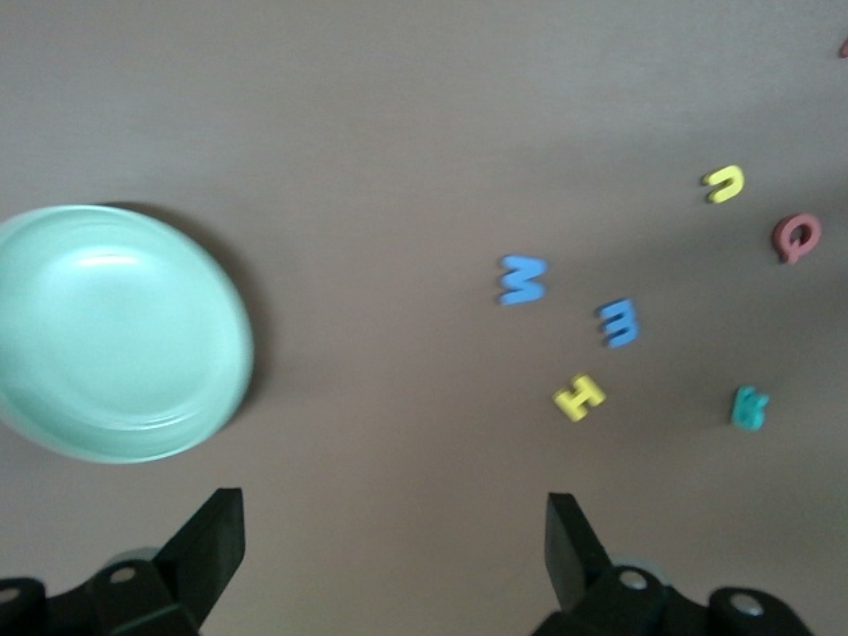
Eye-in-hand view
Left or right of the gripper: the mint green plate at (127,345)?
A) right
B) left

B

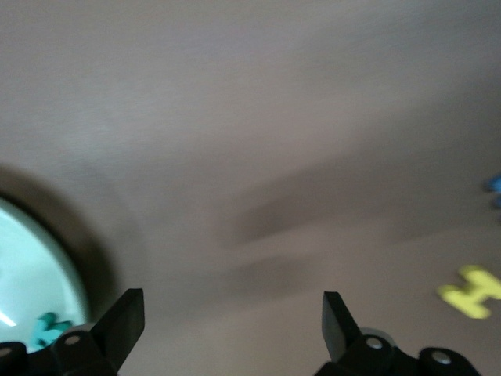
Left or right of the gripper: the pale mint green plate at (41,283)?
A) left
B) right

A

